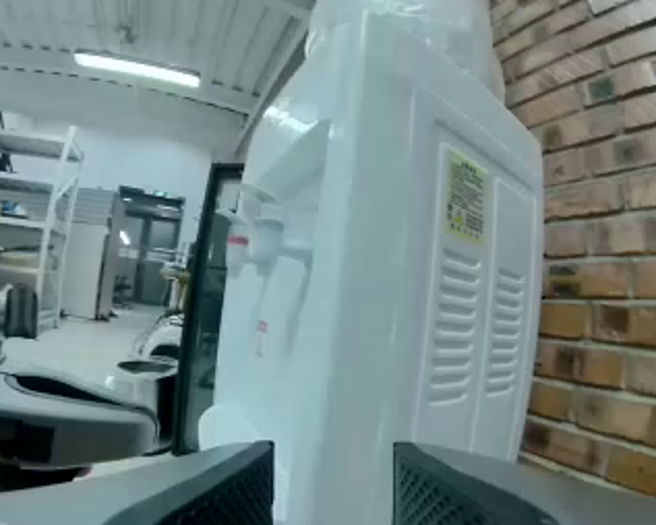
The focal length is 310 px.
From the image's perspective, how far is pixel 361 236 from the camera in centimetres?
19.0

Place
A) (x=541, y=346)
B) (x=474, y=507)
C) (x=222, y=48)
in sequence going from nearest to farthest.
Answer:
(x=474, y=507) < (x=541, y=346) < (x=222, y=48)

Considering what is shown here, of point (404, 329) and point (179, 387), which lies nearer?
point (404, 329)

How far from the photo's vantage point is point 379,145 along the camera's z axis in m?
0.201

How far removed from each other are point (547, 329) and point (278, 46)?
3.385m

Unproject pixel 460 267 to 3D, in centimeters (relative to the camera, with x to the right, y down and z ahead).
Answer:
(10.5, 0.3, 23.6)

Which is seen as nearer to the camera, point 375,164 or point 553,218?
point 375,164

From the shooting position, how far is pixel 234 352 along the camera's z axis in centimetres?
39.6

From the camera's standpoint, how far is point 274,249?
0.252m

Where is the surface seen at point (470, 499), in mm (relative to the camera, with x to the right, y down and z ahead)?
(35, 57, 59)

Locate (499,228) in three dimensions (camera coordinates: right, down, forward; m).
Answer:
(0.159, -0.034, 0.269)

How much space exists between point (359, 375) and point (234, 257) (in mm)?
215

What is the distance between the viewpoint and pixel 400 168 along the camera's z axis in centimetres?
20.8

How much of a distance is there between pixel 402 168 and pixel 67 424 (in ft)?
0.800

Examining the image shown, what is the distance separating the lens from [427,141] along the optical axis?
22.3 cm

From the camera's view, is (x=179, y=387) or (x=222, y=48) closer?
(x=179, y=387)

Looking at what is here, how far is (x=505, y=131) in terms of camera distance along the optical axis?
283 millimetres

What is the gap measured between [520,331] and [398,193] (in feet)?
0.675

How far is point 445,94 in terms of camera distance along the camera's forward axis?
0.237 meters

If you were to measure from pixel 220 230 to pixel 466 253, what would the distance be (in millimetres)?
912

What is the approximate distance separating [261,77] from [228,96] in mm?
523

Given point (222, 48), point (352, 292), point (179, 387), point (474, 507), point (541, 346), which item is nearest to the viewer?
point (474, 507)

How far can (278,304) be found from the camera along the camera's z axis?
329 millimetres
